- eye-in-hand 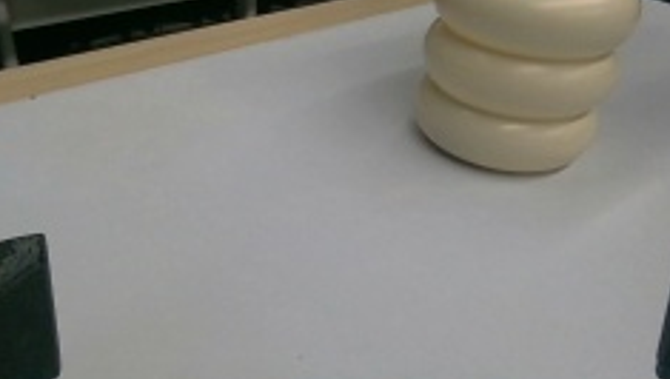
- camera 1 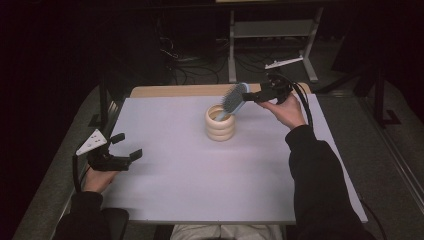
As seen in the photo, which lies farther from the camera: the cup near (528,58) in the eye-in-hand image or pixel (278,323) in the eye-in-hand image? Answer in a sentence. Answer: Of the cup near (528,58) in the eye-in-hand image and pixel (278,323) in the eye-in-hand image, the more remote from the camera is the cup near (528,58) in the eye-in-hand image.
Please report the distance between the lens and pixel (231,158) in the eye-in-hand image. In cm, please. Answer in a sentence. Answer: The estimated depth of pixel (231,158) in the eye-in-hand image from the camera is 33.2 cm.
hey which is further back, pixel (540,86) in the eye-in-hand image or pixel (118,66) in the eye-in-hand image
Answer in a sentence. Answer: Comparing pixel (540,86) in the eye-in-hand image with pixel (118,66) in the eye-in-hand image, the object at greater depth is pixel (118,66) in the eye-in-hand image.
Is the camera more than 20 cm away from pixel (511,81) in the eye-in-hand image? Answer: Yep.
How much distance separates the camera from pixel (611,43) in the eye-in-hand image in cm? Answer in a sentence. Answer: The depth of pixel (611,43) in the eye-in-hand image is 30.8 cm.
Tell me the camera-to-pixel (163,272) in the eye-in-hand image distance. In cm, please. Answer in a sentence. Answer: Pixel (163,272) in the eye-in-hand image is at a depth of 25.5 cm.
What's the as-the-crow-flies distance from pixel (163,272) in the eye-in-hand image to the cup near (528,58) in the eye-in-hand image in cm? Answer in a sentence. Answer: Going straight from pixel (163,272) in the eye-in-hand image to the cup near (528,58) in the eye-in-hand image covers 19.8 cm.
